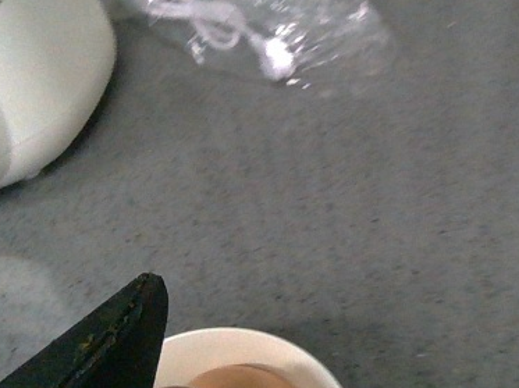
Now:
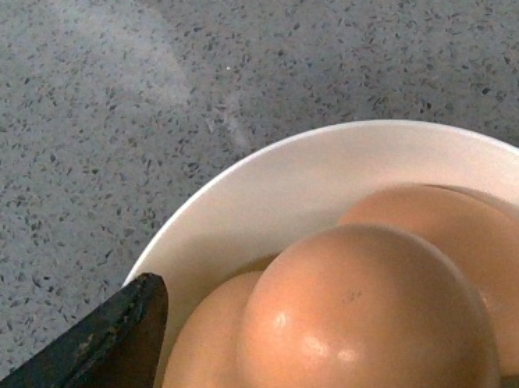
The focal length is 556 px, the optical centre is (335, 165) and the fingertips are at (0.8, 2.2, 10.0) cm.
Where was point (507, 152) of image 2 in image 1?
[276, 342]
